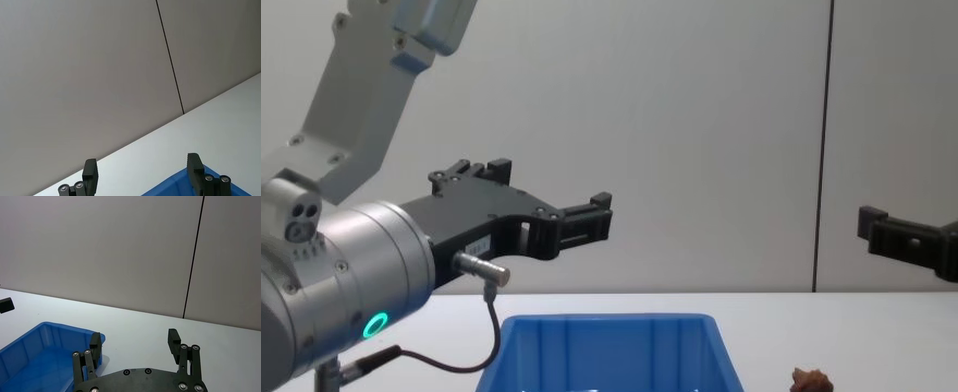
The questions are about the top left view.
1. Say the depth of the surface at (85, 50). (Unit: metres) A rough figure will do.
approx. 0.50 m
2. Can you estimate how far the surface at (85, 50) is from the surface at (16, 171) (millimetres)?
approx. 303 mm
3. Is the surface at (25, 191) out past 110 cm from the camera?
nope
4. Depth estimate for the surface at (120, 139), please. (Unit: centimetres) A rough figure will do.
approx. 58 cm
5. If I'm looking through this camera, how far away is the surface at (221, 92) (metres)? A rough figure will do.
approx. 0.70 m
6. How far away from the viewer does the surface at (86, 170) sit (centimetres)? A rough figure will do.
approx. 17 cm
